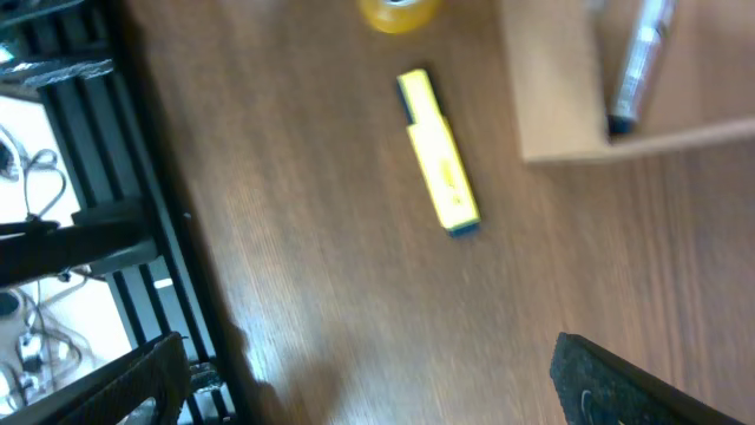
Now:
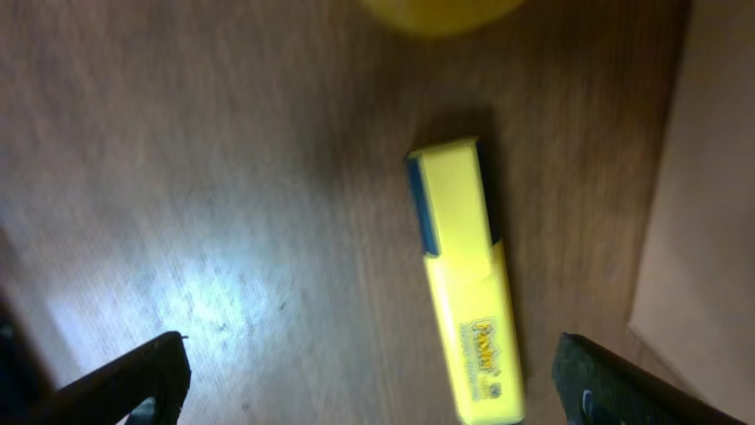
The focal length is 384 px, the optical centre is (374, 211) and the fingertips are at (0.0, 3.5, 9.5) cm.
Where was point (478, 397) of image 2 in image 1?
[449, 205]
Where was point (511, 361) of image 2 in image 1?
[463, 181]
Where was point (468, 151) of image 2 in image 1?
[422, 72]
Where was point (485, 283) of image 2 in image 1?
[441, 135]
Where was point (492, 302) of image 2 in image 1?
[447, 146]
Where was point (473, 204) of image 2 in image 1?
[429, 96]
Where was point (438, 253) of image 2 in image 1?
[415, 122]
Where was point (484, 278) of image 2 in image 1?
[439, 132]
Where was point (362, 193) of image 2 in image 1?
[376, 105]
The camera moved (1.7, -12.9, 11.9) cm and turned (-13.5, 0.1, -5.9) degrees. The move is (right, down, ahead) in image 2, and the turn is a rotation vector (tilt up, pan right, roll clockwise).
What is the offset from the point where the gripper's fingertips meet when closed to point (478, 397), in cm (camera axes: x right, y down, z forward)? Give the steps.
Match in image 1: (449, 205)
Lens distortion: small
Without the rotation = (449, 205) rotated by (13.5, -0.1, 5.9) degrees = (456, 121)
Disparity in y = 121 - 397 = -276 px
Pixels from centre = 121 - 211 = -90 px
Depth = (focal length * move down - pixels from centre * move ahead) / disparity = (384 * (-12.9) - (-90) * 11.9) / (-276) = (-4953.6 - (-1071)) / (-276) = -3882.6 / (-276) = 14.1 cm
Right of the camera = (x - centre x) * depth / focal length = (478 - 374) * 14.1 / 384 = 3.8 cm
Down from the camera = (y - centre y) * depth / focal length = (397 - 211) * 14.1 / 384 = 6.8 cm
From the fingertips = (right, down, depth) - fingertips = (3.8, 6.8, 14.1) - (0.0, 3.5, 9.5) = (3.8, 3.3, 4.6) cm
Between the fingers? no
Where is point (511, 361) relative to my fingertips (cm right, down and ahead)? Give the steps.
Match in image 1: (463, 181)
Lens distortion: small
Without the rotation = (463, 181) rotated by (13.5, -0.1, 5.9) degrees = (474, 97)
Disparity in y = 97 - 361 = -264 px
Pixels from centre = 97 - 211 = -114 px
Depth = (focal length * move down - pixels from centre * move ahead) / disparity = (384 * (-12.9) - (-114) * 11.9) / (-264) = (-4953.6 - (-1356.6)) / (-264) = -3597 / (-264) = 13.6 cm
Right of the camera = (x - centre x) * depth / focal length = (511 - 374) * 13.6 / 384 = 4.9 cm
Down from the camera = (y - centre y) * depth / focal length = (361 - 211) * 13.6 / 384 = 5.3 cm
From the fingertips = (right, down, depth) - fingertips = (4.9, 5.3, 13.6) - (0.0, 3.5, 9.5) = (4.9, 1.8, 4.1) cm
Between the fingers? no
